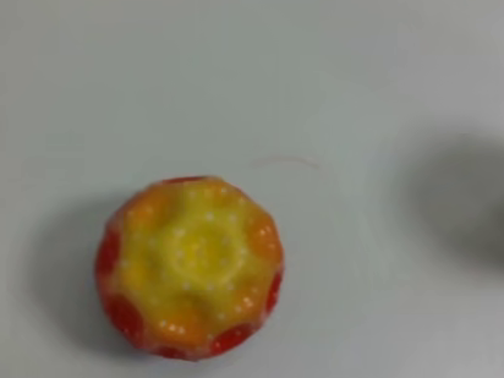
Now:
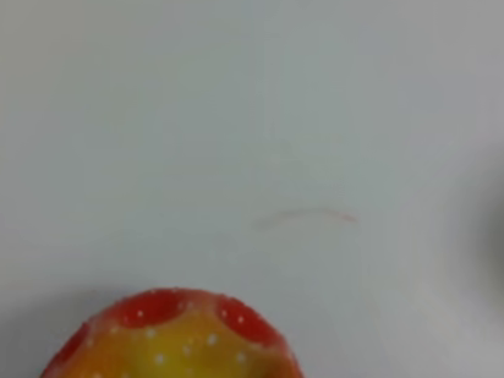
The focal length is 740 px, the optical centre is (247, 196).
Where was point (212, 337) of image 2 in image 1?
[223, 189]
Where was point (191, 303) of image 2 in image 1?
[208, 180]
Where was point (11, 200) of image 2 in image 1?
[80, 133]
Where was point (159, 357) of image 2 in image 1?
[190, 196]
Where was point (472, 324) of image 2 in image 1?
[393, 250]
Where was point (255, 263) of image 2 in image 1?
[244, 193]
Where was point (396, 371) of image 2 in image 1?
[339, 275]
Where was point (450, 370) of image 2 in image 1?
[377, 278]
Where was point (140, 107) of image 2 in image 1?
[172, 83]
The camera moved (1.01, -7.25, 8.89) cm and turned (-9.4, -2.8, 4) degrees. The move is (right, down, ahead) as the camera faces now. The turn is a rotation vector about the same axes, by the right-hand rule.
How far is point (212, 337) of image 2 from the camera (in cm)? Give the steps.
Same point in image 1: (223, 189)
Lens distortion: small
Corrected for the turn = (223, 189) rotated by (9.4, 2.8, -4) degrees = (254, 67)
Disparity in y = 67 - 337 = -270 px
Pixels from centre = 67 - 196 = -129 px
Depth = (focal length * move down - pixels from centre * move ahead) / disparity = (740 * (-7.25) - (-129) * 8.89) / (-270) = (-5365 - (-1146.81)) / (-270) = -4218.19 / (-270) = 15.6 cm
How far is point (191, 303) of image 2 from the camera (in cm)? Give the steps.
Same point in image 1: (208, 180)
Lens distortion: small
Corrected for the turn = (208, 180) rotated by (9.4, 2.8, -4) degrees = (239, 59)
Disparity in y = 59 - 303 = -244 px
Pixels from centre = 59 - 196 = -137 px
Depth = (focal length * move down - pixels from centre * move ahead) / disparity = (740 * (-7.25) - (-137) * 8.89) / (-244) = (-5365 - (-1217.93)) / (-244) = -4147.07 / (-244) = 17.0 cm
